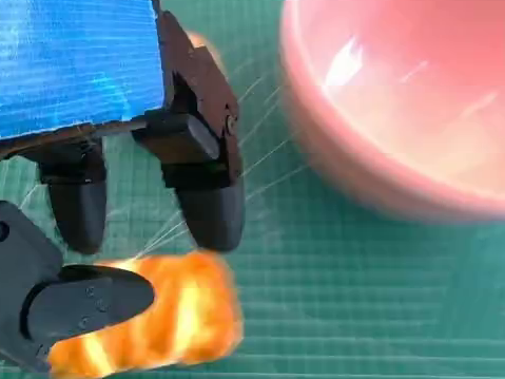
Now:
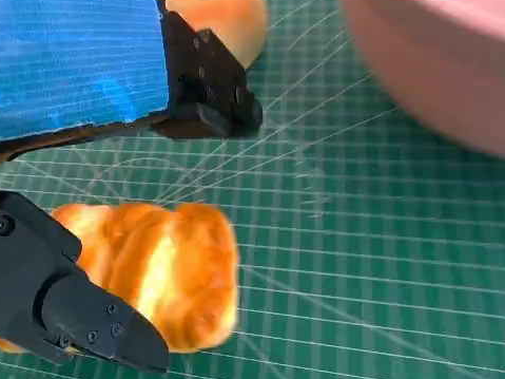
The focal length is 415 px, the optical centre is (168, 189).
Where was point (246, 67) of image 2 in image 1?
hidden
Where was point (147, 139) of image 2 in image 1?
[135, 195]
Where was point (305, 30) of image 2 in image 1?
[246, 99]
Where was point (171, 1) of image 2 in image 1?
hidden
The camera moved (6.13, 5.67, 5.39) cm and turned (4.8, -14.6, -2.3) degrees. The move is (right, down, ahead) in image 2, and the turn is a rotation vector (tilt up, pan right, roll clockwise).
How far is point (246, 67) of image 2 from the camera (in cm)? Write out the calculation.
Match in image 1: hidden, so can't triangulate
Estimated depth ≈ 23.1 cm
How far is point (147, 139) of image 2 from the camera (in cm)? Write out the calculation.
Match in image 1: (135, 195)
Lens distortion: small
Corrected for the turn = (135, 195) rotated by (-4.8, 14.6, 2.3) degrees = (241, 231)
Shift in x = 241 - 147 = 94 px
Pixels from centre = 241 - 168 = 73 px
Depth = (focal length · move right - pixels from centre · move ahead) / shift = (415 · 6.13 - 73 · 5.39) / 94 = (2543.95 - 393.47) / 94 = 2150.48 / 94 = 22.9 cm
